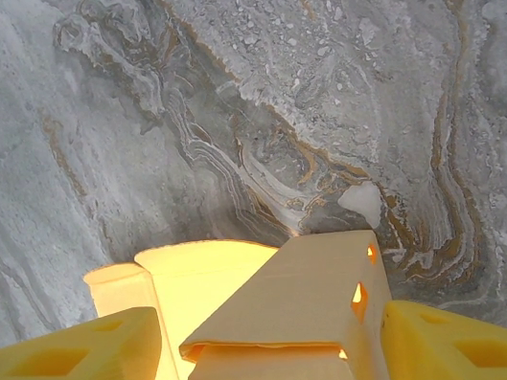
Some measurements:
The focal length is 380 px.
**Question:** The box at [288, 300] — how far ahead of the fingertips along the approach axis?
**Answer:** 1.4 cm.

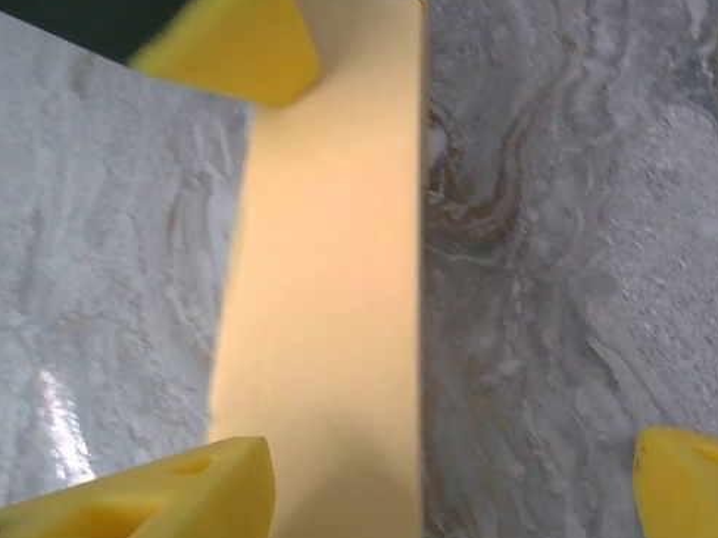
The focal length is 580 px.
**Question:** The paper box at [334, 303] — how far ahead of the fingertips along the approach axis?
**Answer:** 3.5 cm.

